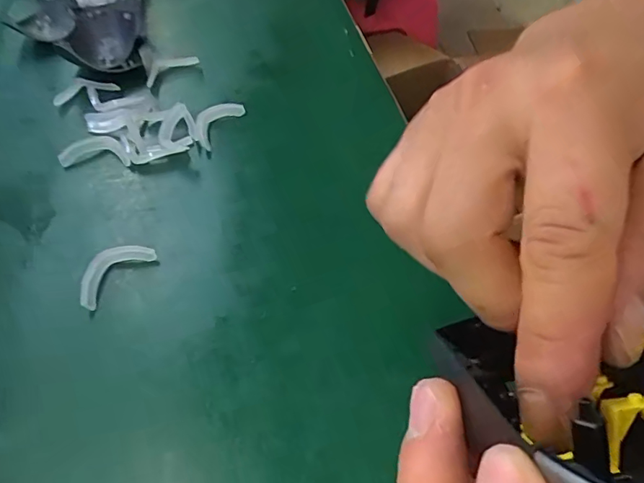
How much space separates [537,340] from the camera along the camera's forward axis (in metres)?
0.128

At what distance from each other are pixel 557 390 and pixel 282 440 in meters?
0.142

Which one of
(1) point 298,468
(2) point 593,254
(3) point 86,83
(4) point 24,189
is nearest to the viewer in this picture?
(2) point 593,254

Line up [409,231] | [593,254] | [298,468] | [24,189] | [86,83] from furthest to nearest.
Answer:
[86,83] > [24,189] > [298,468] > [409,231] > [593,254]

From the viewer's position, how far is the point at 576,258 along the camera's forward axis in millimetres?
124

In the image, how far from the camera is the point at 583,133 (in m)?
0.130

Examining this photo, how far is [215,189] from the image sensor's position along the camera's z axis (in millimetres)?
322

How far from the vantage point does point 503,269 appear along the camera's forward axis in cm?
14.1

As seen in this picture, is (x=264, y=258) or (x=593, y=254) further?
(x=264, y=258)

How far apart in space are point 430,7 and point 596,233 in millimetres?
1050

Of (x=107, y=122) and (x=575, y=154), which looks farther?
(x=107, y=122)

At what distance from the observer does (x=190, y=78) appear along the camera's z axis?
39.6 centimetres

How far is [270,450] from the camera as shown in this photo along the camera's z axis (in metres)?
0.229

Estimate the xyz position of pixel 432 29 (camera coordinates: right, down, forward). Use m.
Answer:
(0.238, -0.459, 1.083)

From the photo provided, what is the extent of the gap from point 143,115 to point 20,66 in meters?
0.131

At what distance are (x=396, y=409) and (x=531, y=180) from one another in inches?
5.44

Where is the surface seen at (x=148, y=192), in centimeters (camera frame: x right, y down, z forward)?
(-11.1, -3.1, 31.9)

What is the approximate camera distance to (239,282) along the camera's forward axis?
0.282 meters

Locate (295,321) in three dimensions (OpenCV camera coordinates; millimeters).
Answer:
(-14, 43, 267)

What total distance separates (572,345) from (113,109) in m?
0.336

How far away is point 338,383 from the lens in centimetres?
24.7

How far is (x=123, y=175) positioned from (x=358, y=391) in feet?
0.676

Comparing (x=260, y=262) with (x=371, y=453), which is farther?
(x=260, y=262)
